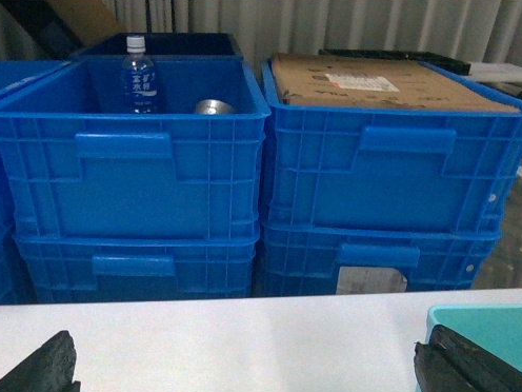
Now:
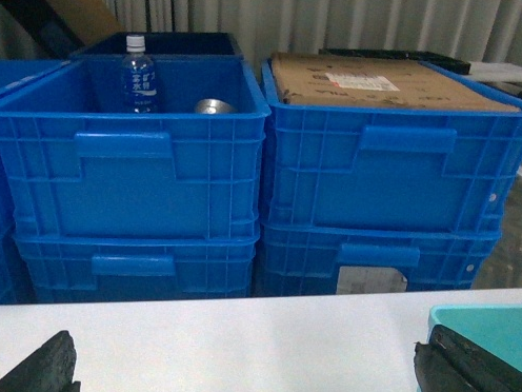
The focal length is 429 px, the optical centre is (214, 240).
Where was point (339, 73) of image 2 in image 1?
[339, 73]
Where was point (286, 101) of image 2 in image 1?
[286, 102]
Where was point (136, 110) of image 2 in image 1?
[136, 110]
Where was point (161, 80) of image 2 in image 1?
[161, 81]
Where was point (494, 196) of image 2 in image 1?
[493, 196]
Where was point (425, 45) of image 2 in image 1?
[425, 46]
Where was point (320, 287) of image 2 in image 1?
[320, 287]
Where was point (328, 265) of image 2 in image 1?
[328, 265]
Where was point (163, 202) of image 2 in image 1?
[163, 203]
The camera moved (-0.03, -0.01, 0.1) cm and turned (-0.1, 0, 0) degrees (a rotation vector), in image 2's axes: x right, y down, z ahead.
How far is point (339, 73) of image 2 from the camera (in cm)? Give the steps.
Match in image 1: (339, 73)
Lens distortion: small
With the camera's turn undone = (339, 73) rotated by (0.1, 0, 0) degrees = (339, 72)
Shift in y = 72 - 73 = -1 px, too small to triangulate
Depth ≈ 71.1 cm
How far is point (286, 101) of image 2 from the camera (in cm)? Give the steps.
Match in image 1: (286, 102)
Lens distortion: small
With the camera's turn undone = (286, 102) rotated by (0.1, 0, 0) degrees = (286, 101)
Shift in x = 286 - 286 = 0 px, too small to triangulate
Depth ≈ 51.5 cm
